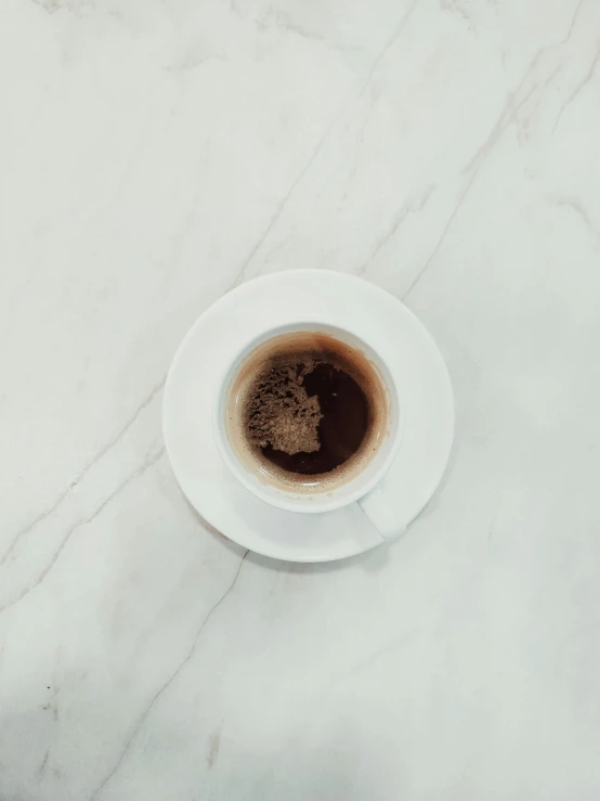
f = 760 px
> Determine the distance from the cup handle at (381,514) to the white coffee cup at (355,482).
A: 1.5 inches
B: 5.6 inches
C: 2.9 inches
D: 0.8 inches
D
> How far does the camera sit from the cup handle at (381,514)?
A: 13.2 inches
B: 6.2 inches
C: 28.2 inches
A
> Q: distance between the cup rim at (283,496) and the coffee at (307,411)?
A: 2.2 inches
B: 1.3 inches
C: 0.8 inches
A
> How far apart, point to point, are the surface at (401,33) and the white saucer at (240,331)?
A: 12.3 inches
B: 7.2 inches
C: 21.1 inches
B
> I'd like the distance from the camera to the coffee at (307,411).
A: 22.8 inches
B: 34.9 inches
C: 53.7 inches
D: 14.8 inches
D
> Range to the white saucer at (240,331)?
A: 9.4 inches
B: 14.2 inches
B
